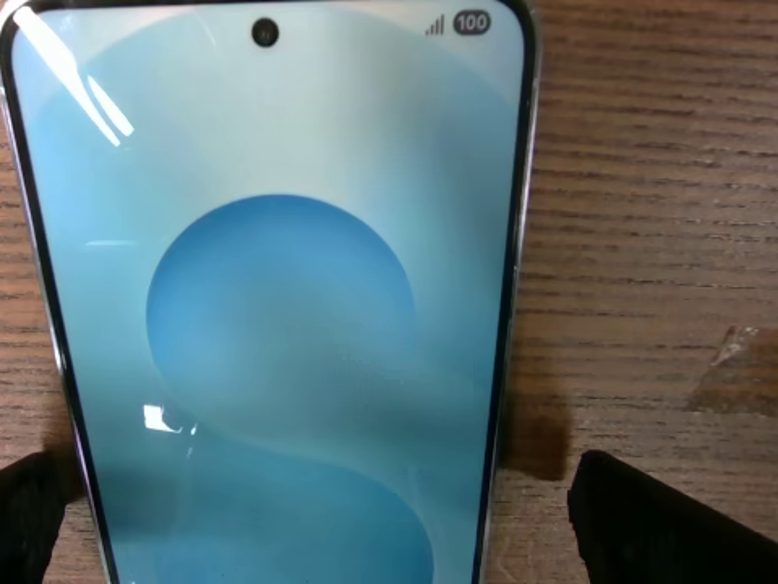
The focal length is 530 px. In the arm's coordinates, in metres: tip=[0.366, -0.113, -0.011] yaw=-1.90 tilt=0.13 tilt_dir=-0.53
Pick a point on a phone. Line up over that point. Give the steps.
Phone: at (274, 146)
Where the gripper would land: (315, 479)
Offset right in the picture ≈ -0.006 m
Offset up in the picture ≈ 0.058 m
Picture right, in the arm's axes = (cos(yaw), sin(yaw)) = (cos(-1.90), sin(-1.90)) = (-0.323, -0.946)
Picture up, in the arm's axes = (-sin(yaw), cos(yaw)) = (0.946, -0.323)
Move = offset right * picture right + offset up * picture up = -0.006 * (-0.323, -0.946) + 0.058 * (0.946, -0.323) = (0.057, -0.013) m
New position = tip + move = (0.366, -0.113) + (0.057, -0.013) = (0.423, -0.126) m
Distance to move = sqrt(0.057^2 + (-0.013)^2) = 0.058 m
Lined up before moving (within 0.02 m)? 0.058 >= 0.02, so no
